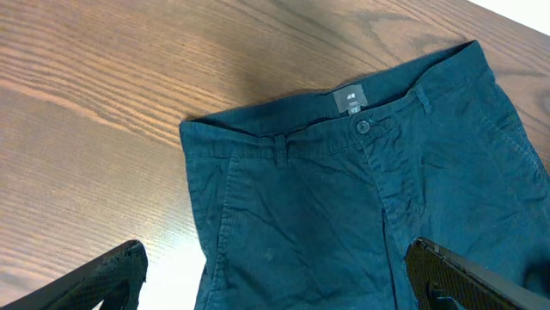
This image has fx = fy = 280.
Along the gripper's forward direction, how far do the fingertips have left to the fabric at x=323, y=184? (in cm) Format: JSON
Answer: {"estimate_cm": 23}
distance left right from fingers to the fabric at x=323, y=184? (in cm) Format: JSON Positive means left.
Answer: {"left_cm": -6}
